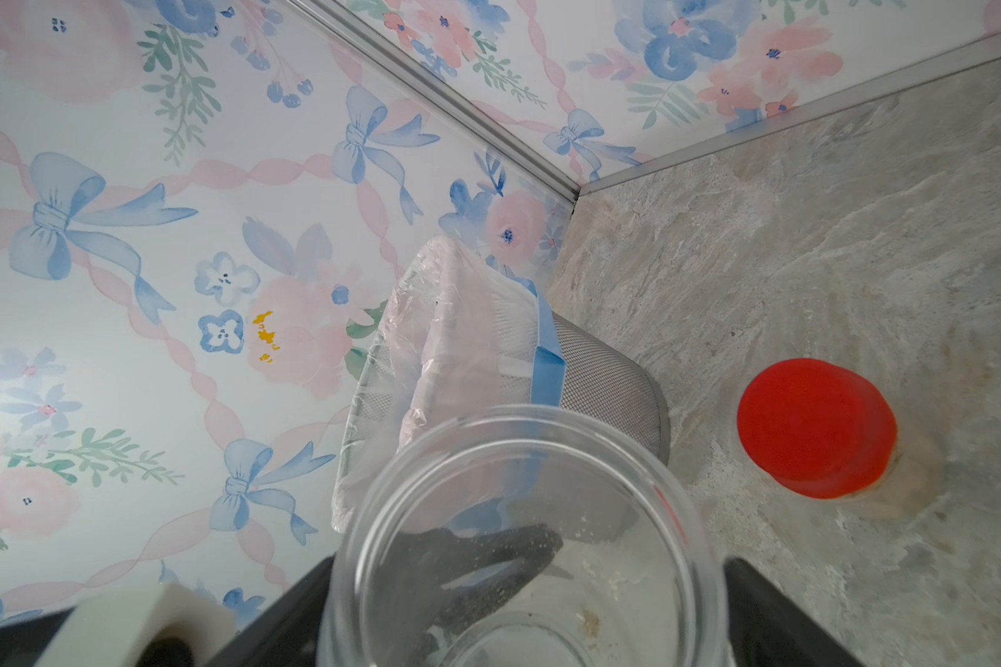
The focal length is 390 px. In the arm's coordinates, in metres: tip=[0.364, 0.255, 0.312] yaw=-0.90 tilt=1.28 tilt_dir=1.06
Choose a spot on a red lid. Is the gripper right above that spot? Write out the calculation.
Red lid: pixel (817, 427)
Where the gripper would land: (924, 633)
Offset right in the image ≈ 0.023 m (measured in the arm's xy plane; from this camera angle, the point appears left of the landing spot)
Offset up in the image ≈ 0.080 m
Image right, in the arm's axes = (cos(yaw), sin(yaw)) = (cos(-0.90), sin(-0.90)) = (0.622, -0.783)
Image up, in the arm's axes = (-sin(yaw), cos(yaw)) = (0.783, 0.622)
Move = offset right × image right + offset up × image up = 0.023 × (0.622, -0.783) + 0.080 × (0.783, 0.622) = (0.077, 0.032) m
Goal = tip + move = (0.364, 0.255) + (0.077, 0.032) = (0.441, 0.287) m
Length of the move = √(0.077² + 0.032²) = 0.083 m
Lined up (within 0.02 m)? 0.083 ≥ 0.02, so no
